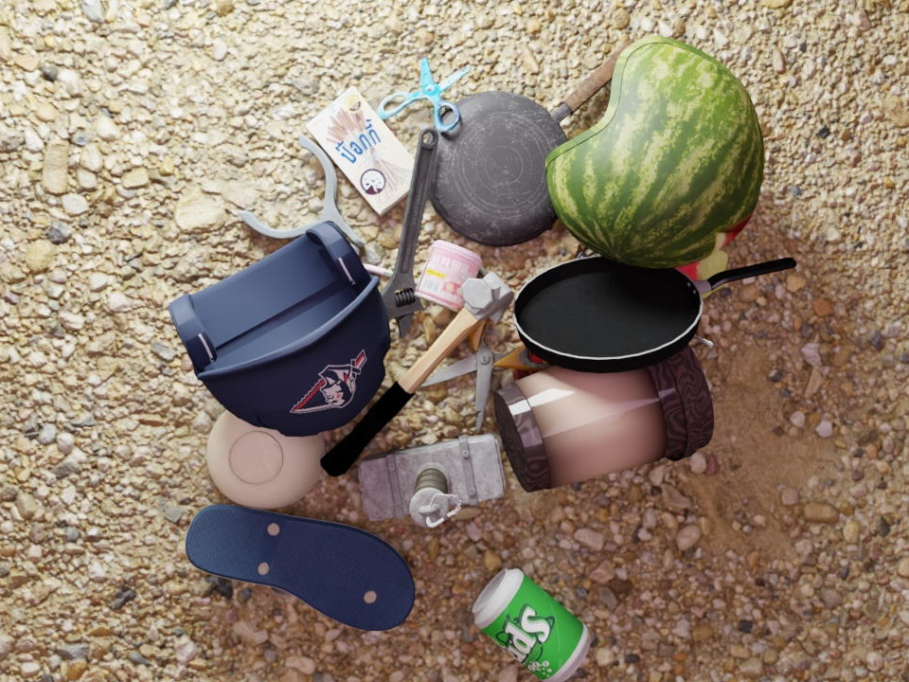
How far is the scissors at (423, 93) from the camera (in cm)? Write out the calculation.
Opposite edges: (379, 103), (461, 118)
Real span across the line of sight ≈ 10.6 cm
Span in the image = √((461 - 379)² + (118 - 103)²) = 83 px
Focal length ≈ 870 px
Distance = focal length × real span / span in the image = 870 × 10.6 / 83 = 111.1 cm
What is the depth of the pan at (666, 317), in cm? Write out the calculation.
Opposite edges: (517, 330), (795, 260)
Real span across the line of sight ≈ 34.8 cm
Span in the image = √((795 - 517)² + (330 - 260)²) = 287 px
Distance = focal length × real span / span in the image = 870 × 34.8 / 287 = 105.5 cm
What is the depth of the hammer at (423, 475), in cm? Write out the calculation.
Opposite edges: (362, 501), (503, 470)
Real span across the line of sight ≈ 16.3 cm
Span in the image = √((503 - 362)² + (501 - 470)²) = 144 px
Distance = focal length × real span / span in the image = 870 × 16.3 / 144 = 98.5 cm
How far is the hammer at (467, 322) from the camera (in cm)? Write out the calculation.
Opposite edges: (499, 278), (337, 476)
Real span across the line of sight ≈ 31.7 cm
Span in the image = √((499 - 337)² + (476 - 278)²) = 256 px
Distance = focal length × real span / span in the image = 870 × 31.7 / 256 = 107.7 cm
